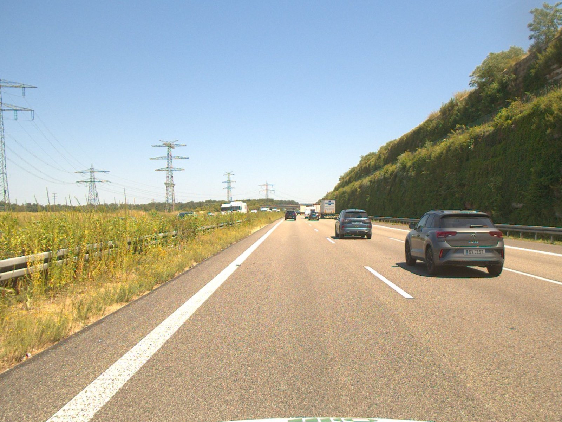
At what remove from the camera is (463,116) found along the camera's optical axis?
75.0 metres

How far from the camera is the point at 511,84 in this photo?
59912mm

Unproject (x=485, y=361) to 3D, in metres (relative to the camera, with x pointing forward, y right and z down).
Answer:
(5.76, 2.10, 1.47)

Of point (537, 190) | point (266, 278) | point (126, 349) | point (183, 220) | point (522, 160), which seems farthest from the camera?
point (522, 160)

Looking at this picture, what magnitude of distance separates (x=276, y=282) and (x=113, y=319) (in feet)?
15.5

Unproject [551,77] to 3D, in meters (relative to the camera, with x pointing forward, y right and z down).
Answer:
(50.50, 24.53, -11.56)

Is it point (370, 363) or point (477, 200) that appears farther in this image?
point (477, 200)

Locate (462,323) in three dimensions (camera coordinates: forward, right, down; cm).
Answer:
(782, 253, 149)

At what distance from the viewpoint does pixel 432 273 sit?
14.0m

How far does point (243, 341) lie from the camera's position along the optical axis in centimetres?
675

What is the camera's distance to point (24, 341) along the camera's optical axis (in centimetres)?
604

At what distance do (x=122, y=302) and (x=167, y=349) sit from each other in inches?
140

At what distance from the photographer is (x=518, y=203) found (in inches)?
1606

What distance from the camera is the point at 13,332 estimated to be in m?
6.43

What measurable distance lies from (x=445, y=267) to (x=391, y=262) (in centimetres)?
465

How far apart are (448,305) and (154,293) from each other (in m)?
5.27

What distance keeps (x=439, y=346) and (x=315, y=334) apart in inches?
60.8

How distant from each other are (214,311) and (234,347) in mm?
2393

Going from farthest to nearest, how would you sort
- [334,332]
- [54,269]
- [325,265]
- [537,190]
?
[537,190] > [325,265] > [54,269] > [334,332]

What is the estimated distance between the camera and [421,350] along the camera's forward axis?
20.6 feet

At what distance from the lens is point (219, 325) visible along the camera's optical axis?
783 cm

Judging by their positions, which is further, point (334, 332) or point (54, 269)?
point (54, 269)

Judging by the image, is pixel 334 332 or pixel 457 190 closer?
pixel 334 332
